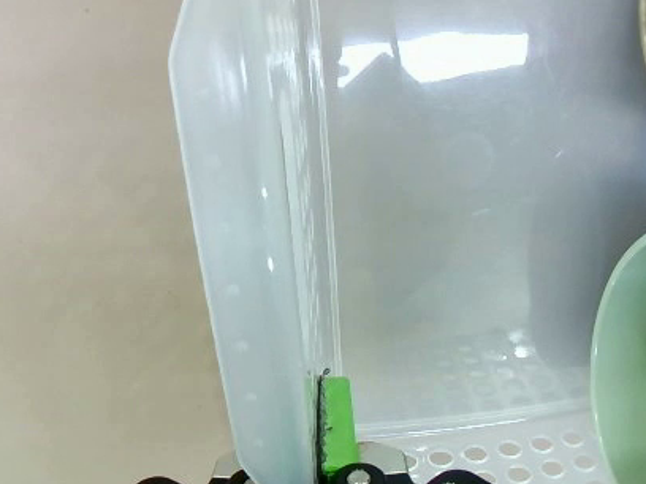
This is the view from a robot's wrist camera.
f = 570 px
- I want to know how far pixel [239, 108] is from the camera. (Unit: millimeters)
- ~79 millimeters.
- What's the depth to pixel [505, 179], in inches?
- ~6.8 inches.
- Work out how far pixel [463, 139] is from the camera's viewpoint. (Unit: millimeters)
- ~185 millimeters.
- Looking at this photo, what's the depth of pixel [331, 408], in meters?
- ~0.120 meters.
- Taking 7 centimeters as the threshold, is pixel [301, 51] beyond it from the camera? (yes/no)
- Yes.
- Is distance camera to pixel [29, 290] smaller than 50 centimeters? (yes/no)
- Yes.
